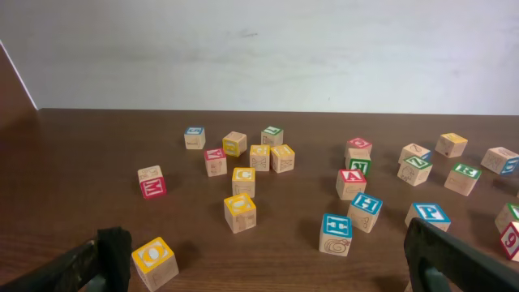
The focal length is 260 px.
- How far should the jaws open to grab the pale square-edged wooden cube @ (336, 236)? Measure in centimetres.
- 3.2 centimeters
- What depth would a depth sensor at the camera report for the pale square-edged wooden cube @ (336, 236)? Measure in centimetres.
- 27.1 centimeters
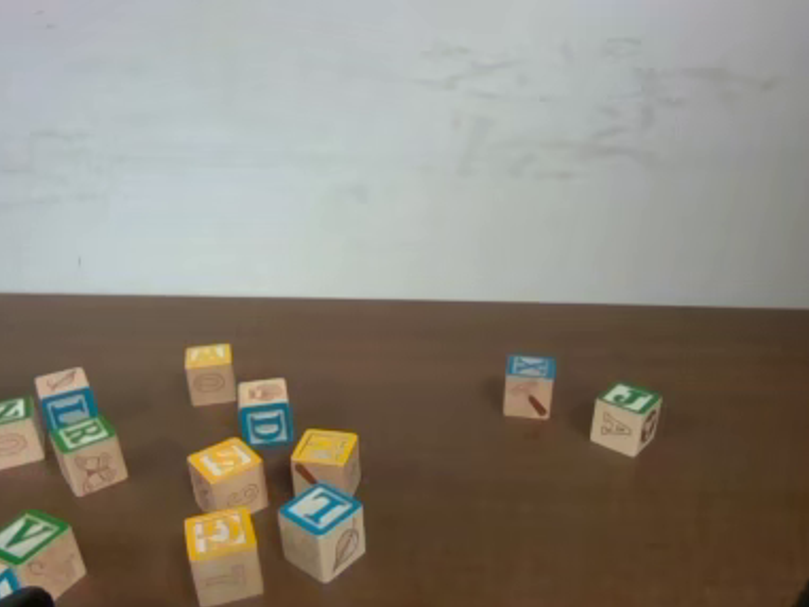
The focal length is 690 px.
- What depth would a depth sensor at the camera report for the pale square-edged wooden cube @ (221, 540)? Measure in centimetres.
- 31.5 centimeters
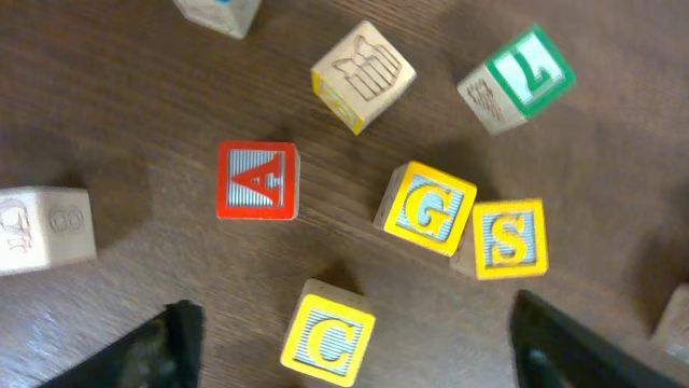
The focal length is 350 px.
- What depth would a depth sensor at the camera report for the yellow-faced wooden block @ (424, 209)? Measure in centimetres.
- 14.1 centimeters
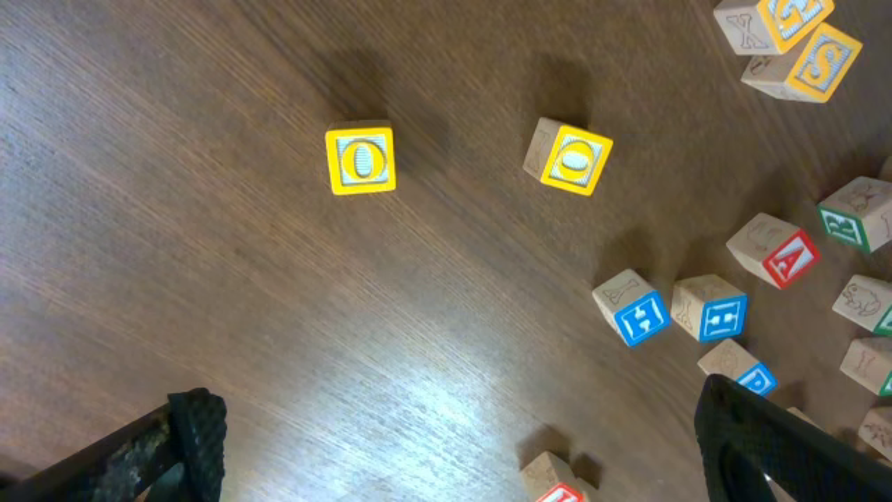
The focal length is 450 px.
- What depth would a depth sensor at the camera report for the pale square-edged wooden cube @ (707, 300)? Measure in centimetres.
- 27.8 centimeters
